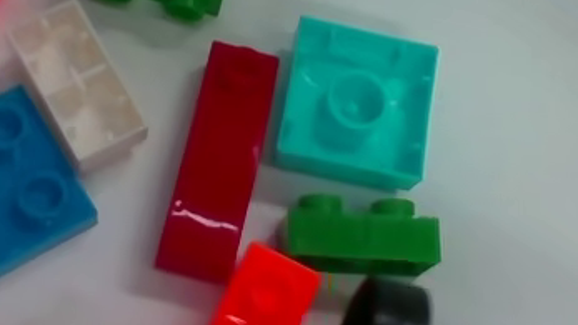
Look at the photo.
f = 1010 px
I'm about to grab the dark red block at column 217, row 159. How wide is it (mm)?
16 mm

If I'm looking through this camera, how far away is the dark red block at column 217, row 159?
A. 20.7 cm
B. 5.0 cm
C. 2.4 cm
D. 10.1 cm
A

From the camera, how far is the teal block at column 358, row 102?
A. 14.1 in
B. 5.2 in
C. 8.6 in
C

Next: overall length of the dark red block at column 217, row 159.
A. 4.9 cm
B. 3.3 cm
A

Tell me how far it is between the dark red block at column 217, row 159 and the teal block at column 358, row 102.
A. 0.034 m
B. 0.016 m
A

